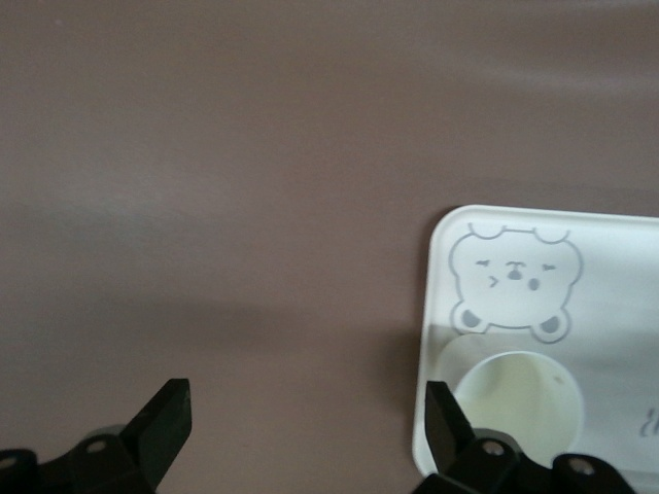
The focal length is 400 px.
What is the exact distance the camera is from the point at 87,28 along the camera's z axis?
31.5cm

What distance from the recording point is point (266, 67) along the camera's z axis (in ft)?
1.019

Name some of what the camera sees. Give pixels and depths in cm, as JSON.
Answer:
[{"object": "cup", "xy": [517, 395], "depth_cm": 30.8}]

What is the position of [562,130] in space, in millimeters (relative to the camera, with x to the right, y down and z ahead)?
(177, -93, 304)

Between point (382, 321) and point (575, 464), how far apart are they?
0.217 meters

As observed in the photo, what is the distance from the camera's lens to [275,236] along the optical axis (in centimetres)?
31.4

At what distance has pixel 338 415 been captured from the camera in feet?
1.038

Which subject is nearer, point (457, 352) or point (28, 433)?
point (457, 352)

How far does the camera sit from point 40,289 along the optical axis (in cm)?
32.2

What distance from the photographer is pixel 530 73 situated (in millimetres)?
304

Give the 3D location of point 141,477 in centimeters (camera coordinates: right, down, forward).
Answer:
(-4.2, 5.0, 8.7)

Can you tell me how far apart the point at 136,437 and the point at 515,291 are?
0.909 feet

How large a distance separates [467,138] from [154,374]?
0.310 meters

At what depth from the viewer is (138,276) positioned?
31.8 centimetres

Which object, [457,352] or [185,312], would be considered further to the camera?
[185,312]

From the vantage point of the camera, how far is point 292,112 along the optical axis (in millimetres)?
311

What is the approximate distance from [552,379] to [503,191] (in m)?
0.147
